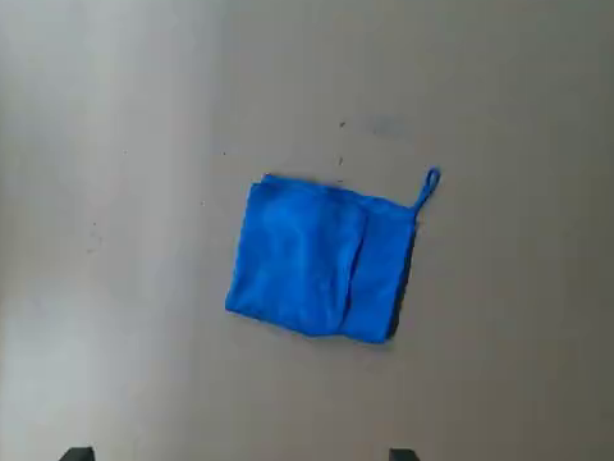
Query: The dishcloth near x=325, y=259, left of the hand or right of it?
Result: Right.
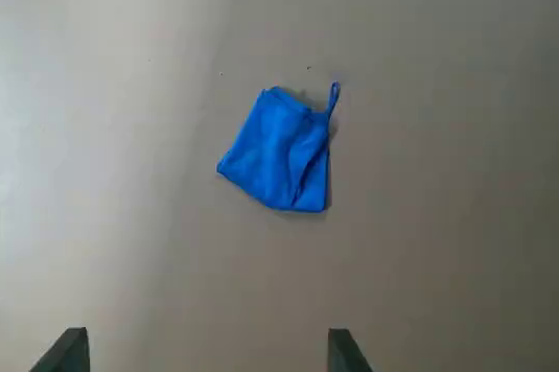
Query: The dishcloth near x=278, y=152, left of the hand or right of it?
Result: Right.
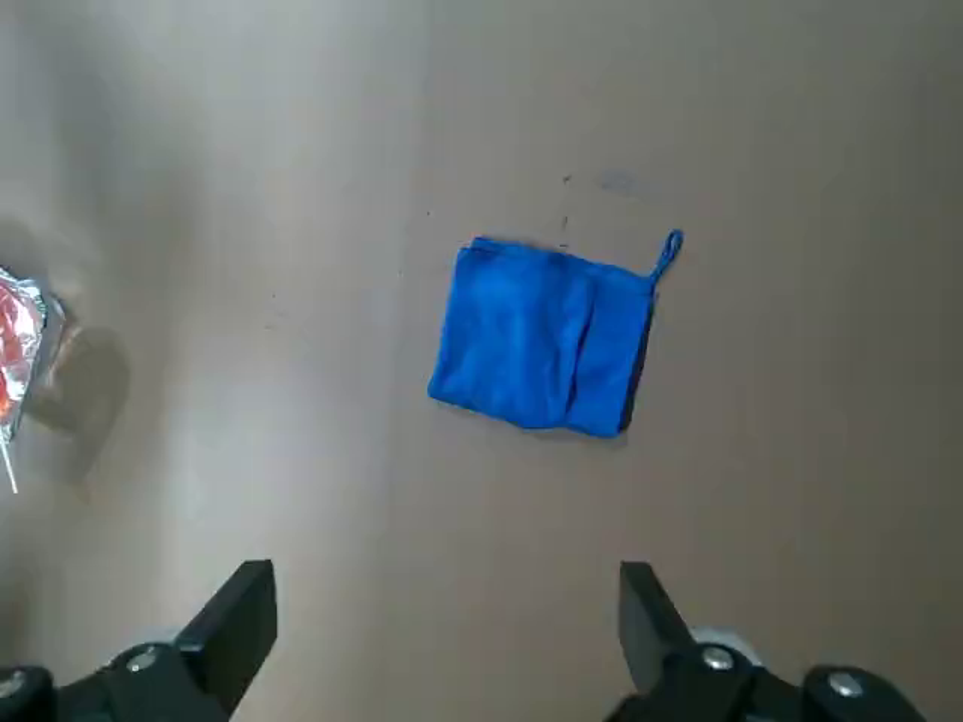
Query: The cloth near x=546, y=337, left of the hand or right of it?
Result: Right.
